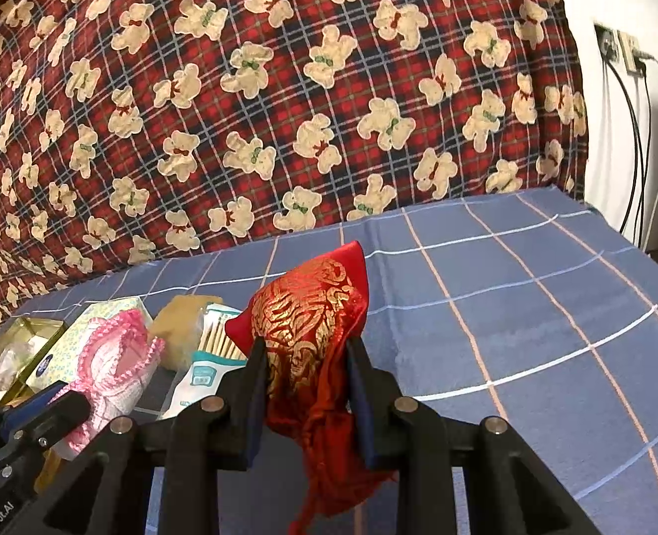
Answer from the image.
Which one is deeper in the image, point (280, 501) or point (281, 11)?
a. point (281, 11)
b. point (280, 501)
a
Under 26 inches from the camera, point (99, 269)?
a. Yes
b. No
a
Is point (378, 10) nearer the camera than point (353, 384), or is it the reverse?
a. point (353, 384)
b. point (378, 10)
a
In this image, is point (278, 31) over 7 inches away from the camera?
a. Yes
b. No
a
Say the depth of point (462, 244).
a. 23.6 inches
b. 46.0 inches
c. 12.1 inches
c
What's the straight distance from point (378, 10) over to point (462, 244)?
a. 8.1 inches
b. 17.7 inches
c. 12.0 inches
c
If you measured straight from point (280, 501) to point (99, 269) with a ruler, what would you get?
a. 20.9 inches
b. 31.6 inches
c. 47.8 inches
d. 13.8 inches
a
